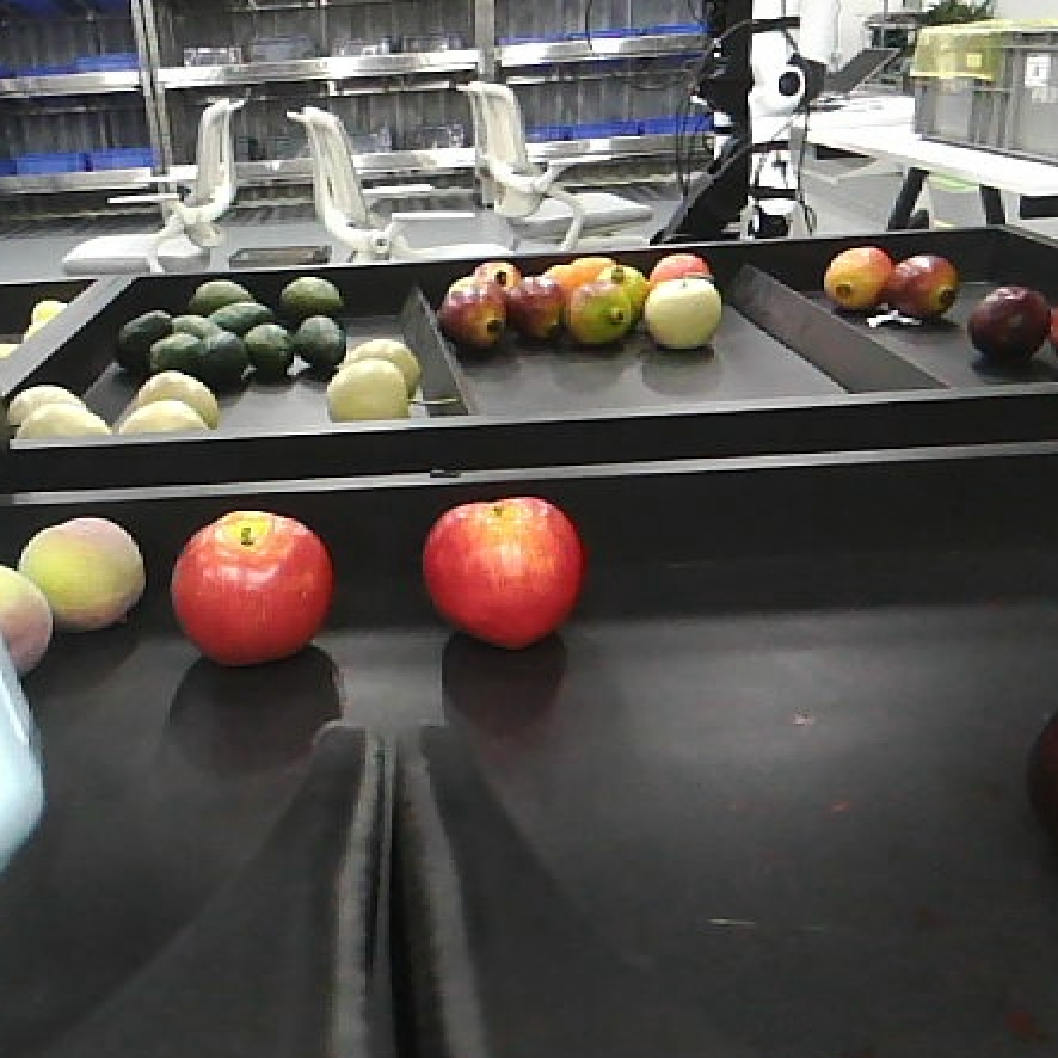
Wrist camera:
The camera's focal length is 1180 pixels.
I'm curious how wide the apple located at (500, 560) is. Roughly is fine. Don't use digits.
ninety-five millimetres

